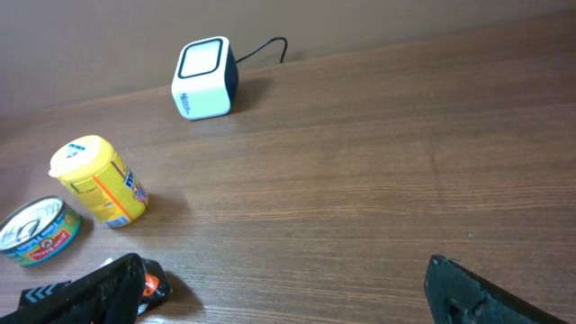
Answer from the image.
(1) A stop to keep the can at [40, 228] from being shoved away by the gripper should go on which side of the can at [40, 228], right or left, in the camera's view?
Solution: Left
(2) If objects were handed over in order from the top of the image to the bottom, which of the can at [40, 228] or the yellow canister at [88, 167] would be handed over last?
Solution: The can
(3) In a list sorted by decreasing x-coordinate, would an object exactly at the image centre come after or before the can at [40, 228]?
Solution: Before
